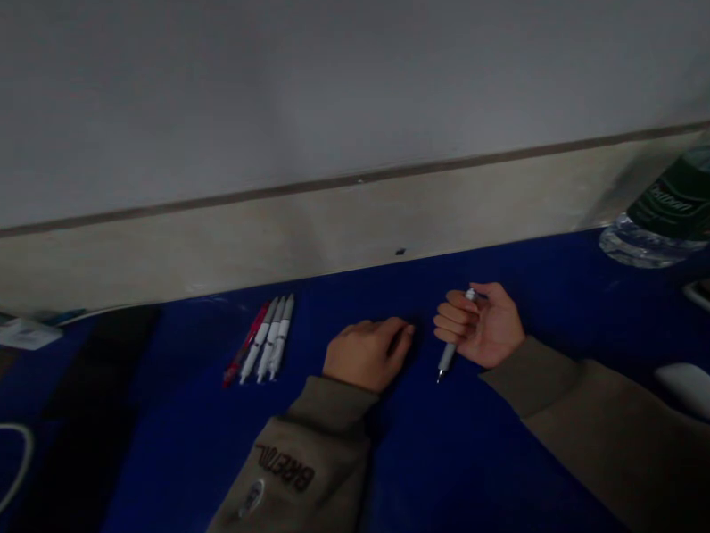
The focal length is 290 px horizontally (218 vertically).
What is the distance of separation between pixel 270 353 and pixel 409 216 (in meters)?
0.284

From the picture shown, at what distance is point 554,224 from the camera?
432 mm

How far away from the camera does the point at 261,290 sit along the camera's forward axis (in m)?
0.452

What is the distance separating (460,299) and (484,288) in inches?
1.24

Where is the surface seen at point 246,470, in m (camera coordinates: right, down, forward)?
(-0.094, 0.238, 0.269)

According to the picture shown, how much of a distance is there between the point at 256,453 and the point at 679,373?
41.4 centimetres

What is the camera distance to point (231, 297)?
1.478 feet

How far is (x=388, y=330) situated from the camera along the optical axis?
311 millimetres

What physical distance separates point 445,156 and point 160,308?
483mm

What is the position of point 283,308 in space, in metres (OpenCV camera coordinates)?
(-0.097, 0.077, 0.412)

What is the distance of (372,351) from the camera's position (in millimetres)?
291

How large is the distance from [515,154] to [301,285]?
0.359m

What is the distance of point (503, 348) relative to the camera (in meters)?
0.278

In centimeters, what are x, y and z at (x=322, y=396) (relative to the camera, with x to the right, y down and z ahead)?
(-3.0, 16.3, 28.1)

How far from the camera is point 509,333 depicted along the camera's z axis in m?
0.280

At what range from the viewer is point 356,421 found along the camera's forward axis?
26.8 centimetres

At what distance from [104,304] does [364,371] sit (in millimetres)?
428

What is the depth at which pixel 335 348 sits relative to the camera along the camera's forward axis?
1.031 feet
